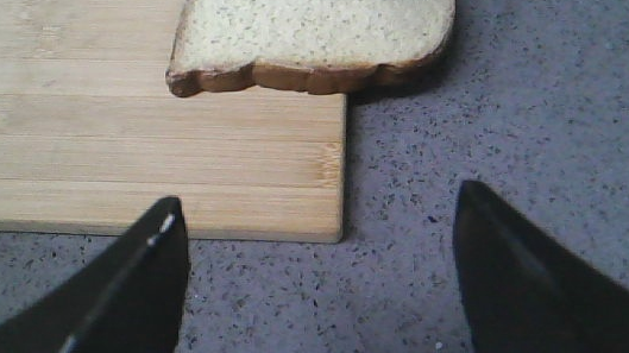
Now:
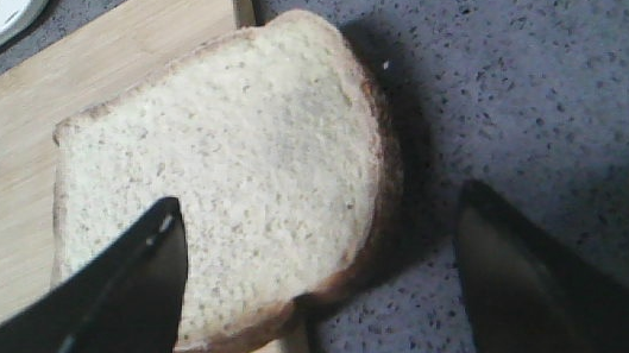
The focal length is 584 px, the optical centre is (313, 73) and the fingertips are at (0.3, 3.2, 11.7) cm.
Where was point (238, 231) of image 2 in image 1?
[346, 23]
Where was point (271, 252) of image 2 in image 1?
[369, 39]
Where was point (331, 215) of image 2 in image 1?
[413, 34]
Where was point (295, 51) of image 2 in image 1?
out of view
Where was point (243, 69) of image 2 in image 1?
out of view
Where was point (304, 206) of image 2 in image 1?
[396, 25]
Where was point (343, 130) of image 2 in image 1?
out of view
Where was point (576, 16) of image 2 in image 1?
[562, 7]
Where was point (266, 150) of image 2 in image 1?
out of view
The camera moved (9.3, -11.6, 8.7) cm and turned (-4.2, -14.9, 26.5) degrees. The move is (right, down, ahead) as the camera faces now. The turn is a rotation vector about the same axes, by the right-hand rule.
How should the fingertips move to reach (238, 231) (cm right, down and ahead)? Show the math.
Same point in image 1: (346, 23)
Lens distortion: small
With the camera's turn undone = (346, 23) rotated by (4.2, 14.9, -26.5) degrees = (462, -68)
Shift in y = -68 - 231 = -299 px
Pixels from centre = -68 - 73 = -141 px
Depth = (focal length * move down - pixels from centre * move ahead) / shift = (584 * (-11.6) - (-141) * 8.7) / (-299) = (-6774.4 - (-1226.7)) / (-299) = -5547.7 / (-299) = 18.6 cm
Right of the camera = (x - centre x) * depth / focal length = (238 - 313) * 18.6 / 584 = -2.4 cm
Down from the camera = (y - centre y) * depth / focal length = (231 - 73) * 18.6 / 584 = 5.0 cm
From the fingertips = (right, down, depth) - fingertips = (-2.4, 5.0, 18.6) - (0.3, 3.2, 11.7) = (-2.7, 1.8, 6.9) cm
Between the fingers? no
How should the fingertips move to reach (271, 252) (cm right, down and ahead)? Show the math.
Same point in image 1: (369, 39)
Lens distortion: small
With the camera's turn undone = (369, 39) rotated by (4.2, 14.9, -26.5) degrees = (492, -65)
Shift in y = -65 - 252 = -317 px
Pixels from centre = -65 - 73 = -138 px
Depth = (focal length * move down - pixels from centre * move ahead) / shift = (584 * (-11.6) - (-138) * 8.7) / (-317) = (-6774.4 - (-1200.6)) / (-317) = -5573.8 / (-317) = 17.6 cm
Right of the camera = (x - centre x) * depth / focal length = (271 - 313) * 17.6 / 584 = -1.3 cm
Down from the camera = (y - centre y) * depth / focal length = (252 - 73) * 17.6 / 584 = 5.4 cm
From the fingertips = (right, down, depth) - fingertips = (-1.3, 5.4, 17.6) - (0.3, 3.2, 11.7) = (-1.6, 2.2, 5.9) cm
Between the fingers? no
